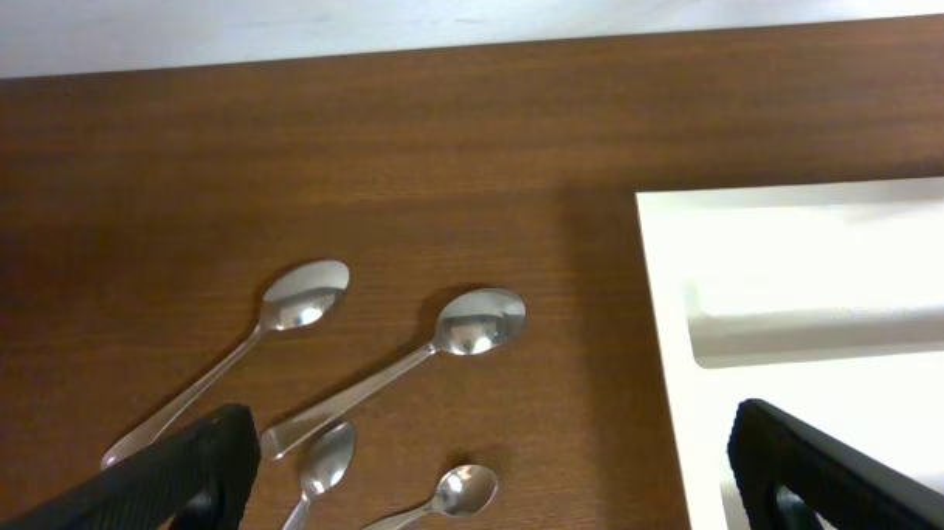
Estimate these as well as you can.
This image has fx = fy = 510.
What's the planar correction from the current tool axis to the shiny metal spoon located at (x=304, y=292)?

13.2 cm left; 10.3 cm down

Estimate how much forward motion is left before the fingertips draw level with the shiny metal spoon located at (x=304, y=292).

approximately 22.5 cm

